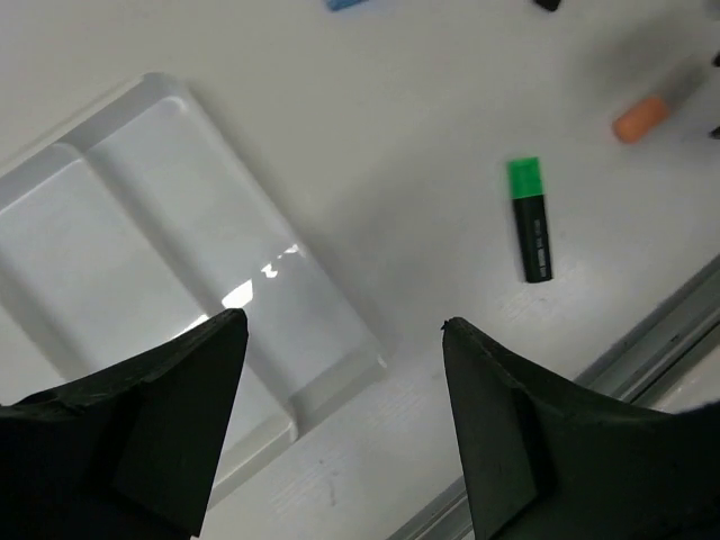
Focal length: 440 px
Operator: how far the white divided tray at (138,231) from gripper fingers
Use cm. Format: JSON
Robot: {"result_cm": 24.4}
